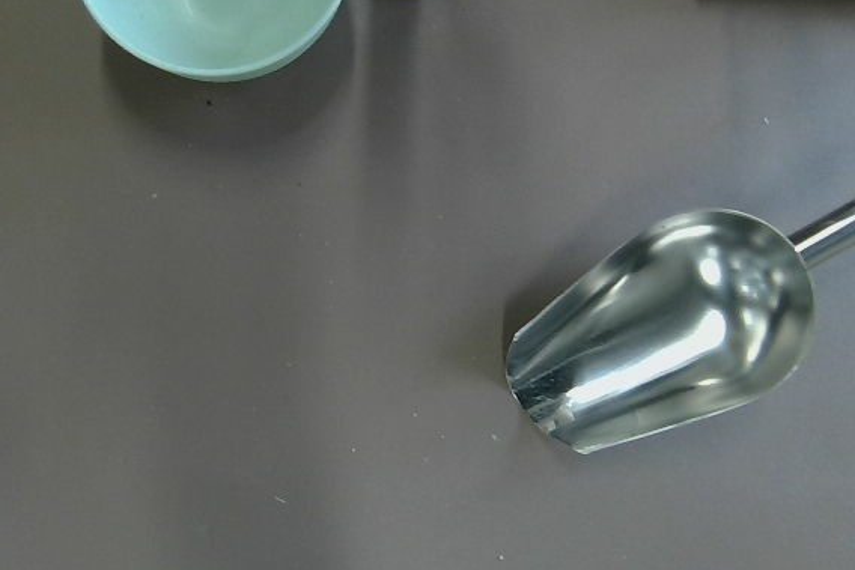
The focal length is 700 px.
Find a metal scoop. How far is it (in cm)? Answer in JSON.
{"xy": [690, 322], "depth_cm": 34.6}
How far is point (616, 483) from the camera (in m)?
0.37
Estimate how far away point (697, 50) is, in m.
0.38
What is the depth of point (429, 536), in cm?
36.8
